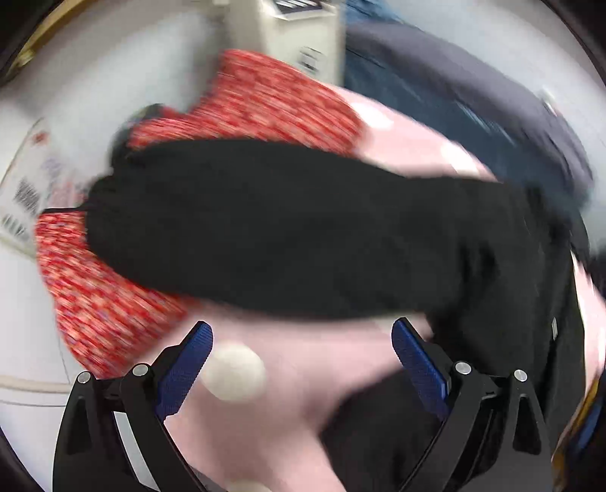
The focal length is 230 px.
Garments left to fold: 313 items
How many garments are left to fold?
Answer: There are 313 items left to fold.
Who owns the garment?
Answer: Can't tell from the photo.
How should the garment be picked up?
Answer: Pinch a fold gently and lift slowly.
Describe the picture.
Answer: A gripper with blue pads reaches over a black garment lying on a pink sheet with white dots, beside a red-and-white patterned fabric item and some blue-grey bedding.
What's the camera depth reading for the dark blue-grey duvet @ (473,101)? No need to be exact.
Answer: 57 centimetres
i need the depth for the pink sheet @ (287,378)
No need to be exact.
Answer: 23 centimetres
